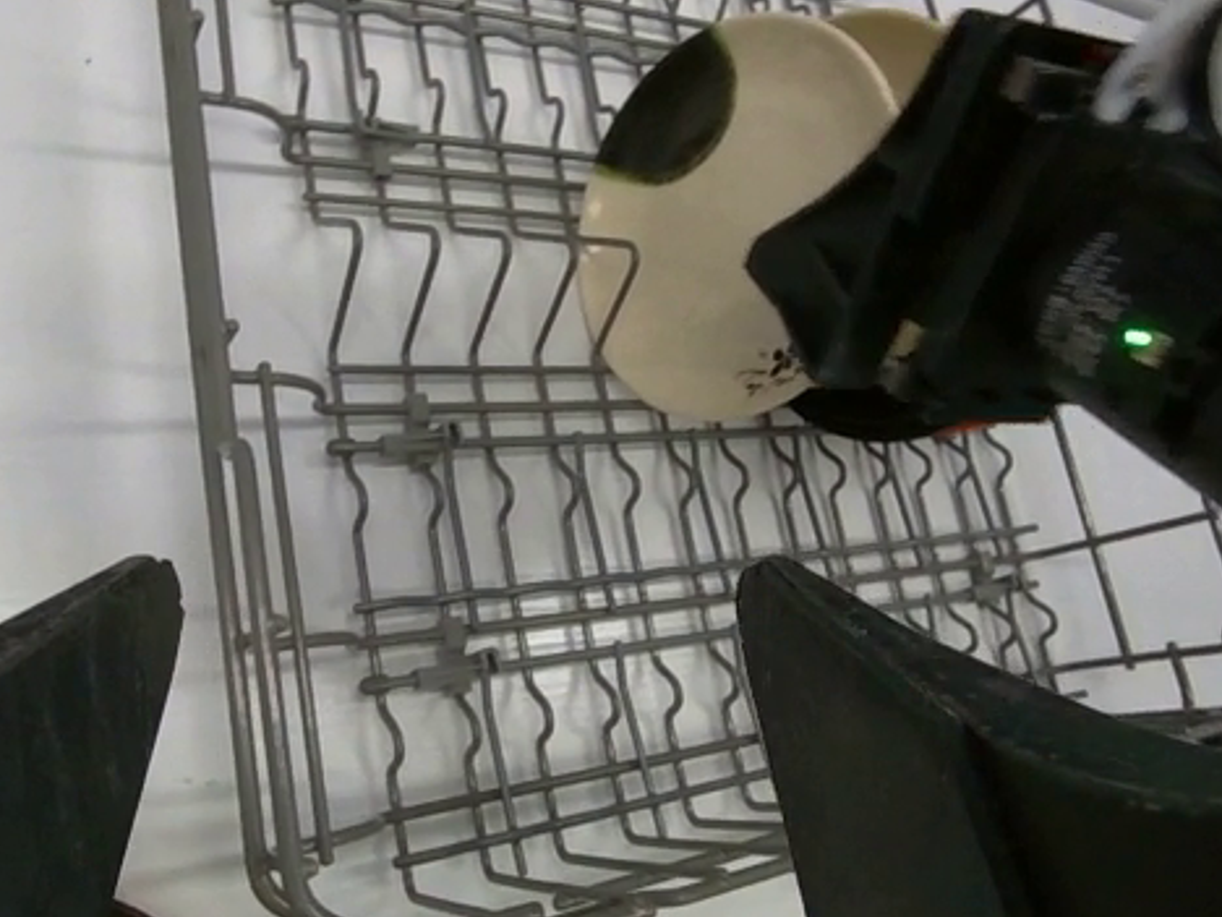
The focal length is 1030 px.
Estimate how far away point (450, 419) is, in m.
0.390
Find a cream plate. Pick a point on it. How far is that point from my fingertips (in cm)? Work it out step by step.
Where the fingertips would meet: pixel (458, 573), depth ≈ 14.9 cm
Cream plate: pixel (701, 212), depth ≈ 40.0 cm
Forward = object depth − fingertip depth = 40.0 − 14.9 = 25.1 cm
Right of the fingertips ≈ 8.5 cm
Down from the fingertips ≈ -11.4 cm
Distance = √(forward² + right² + down²) = √(25.1² + 8.5² + (-11.4)²) = 28.8 cm
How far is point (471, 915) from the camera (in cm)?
34.1
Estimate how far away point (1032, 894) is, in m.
0.070
